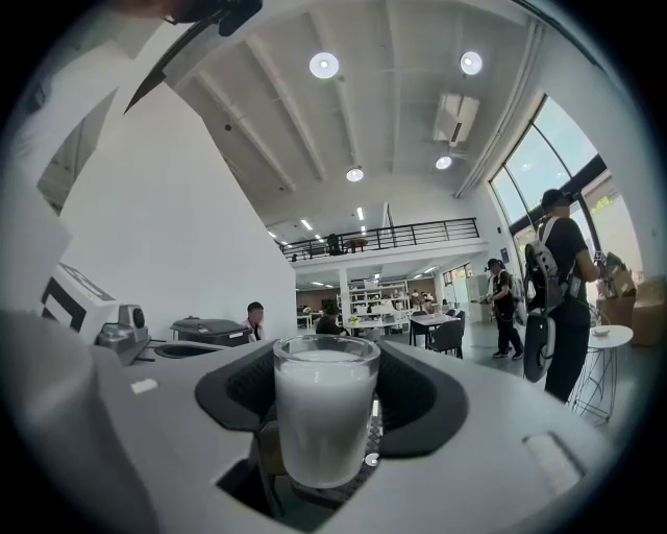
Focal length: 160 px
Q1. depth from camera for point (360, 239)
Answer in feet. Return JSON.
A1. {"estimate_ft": 17.6}

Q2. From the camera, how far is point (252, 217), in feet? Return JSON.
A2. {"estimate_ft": 8.0}

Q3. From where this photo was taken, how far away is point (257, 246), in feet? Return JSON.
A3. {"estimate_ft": 8.1}

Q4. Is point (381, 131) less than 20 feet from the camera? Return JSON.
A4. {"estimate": true}

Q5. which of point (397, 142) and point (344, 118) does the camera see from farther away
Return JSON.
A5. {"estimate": "point (397, 142)"}

